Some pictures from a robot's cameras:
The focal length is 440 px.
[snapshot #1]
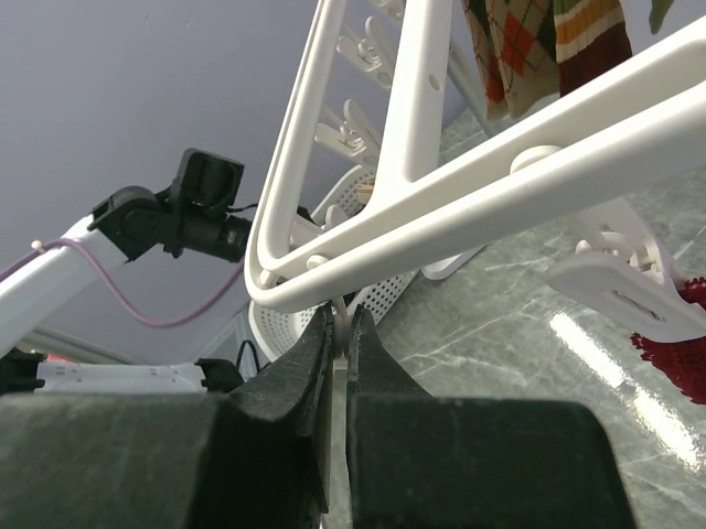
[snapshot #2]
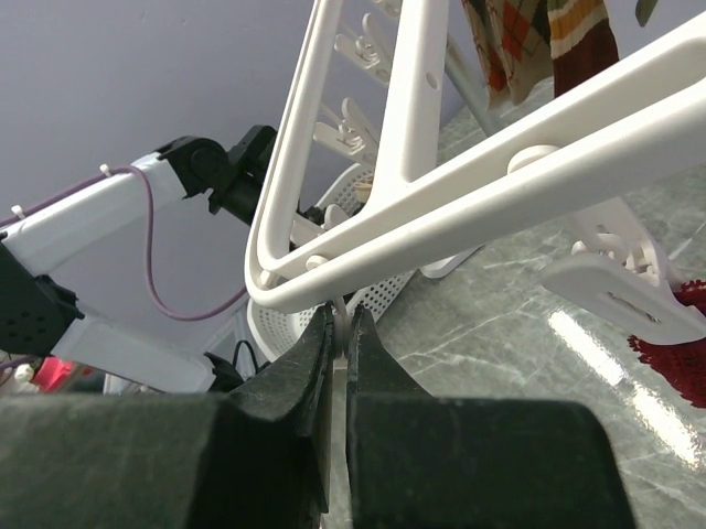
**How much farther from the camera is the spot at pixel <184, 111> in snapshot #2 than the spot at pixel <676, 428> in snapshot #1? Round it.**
30 centimetres

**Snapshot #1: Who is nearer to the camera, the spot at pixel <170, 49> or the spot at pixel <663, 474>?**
The spot at pixel <663, 474>

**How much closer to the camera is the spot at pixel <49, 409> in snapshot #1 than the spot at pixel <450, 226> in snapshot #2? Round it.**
9 centimetres

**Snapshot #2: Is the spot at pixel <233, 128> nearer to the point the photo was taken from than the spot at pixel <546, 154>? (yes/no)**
No

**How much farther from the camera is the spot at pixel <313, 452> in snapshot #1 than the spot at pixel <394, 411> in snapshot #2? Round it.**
3 centimetres

